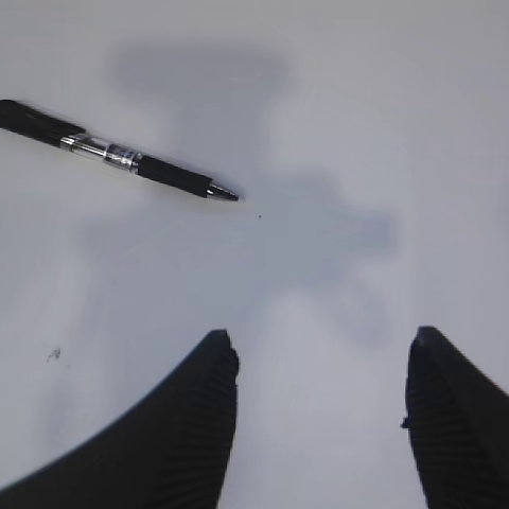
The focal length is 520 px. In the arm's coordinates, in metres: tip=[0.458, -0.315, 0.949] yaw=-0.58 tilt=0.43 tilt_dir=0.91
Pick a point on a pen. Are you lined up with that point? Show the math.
Pen: at (5, 113)
Spot straight below the gripper: (302, 283)
Offset right in the image ≈ -0.155 m
Offset up in the image ≈ 0.091 m
Image right, in the arm's axes = (cos(yaw), sin(yaw)) = (cos(-0.58), sin(-0.58)) = (0.836, -0.548)
Image up, in the arm's axes = (-sin(yaw), cos(yaw)) = (0.548, 0.836)
Move = offset right × image right + offset up × image up = -0.155 × (0.836, -0.548) + 0.091 × (0.548, 0.836) = (-0.080, 0.161) m
Target = tip + move = (0.458, -0.315) + (-0.080, 0.161) = (0.378, -0.154) m
Distance to move = √((-0.080)² + 0.161²) = 0.180 m
Lined up (within 0.02 m)? 0.180 ≥ 0.02, so no
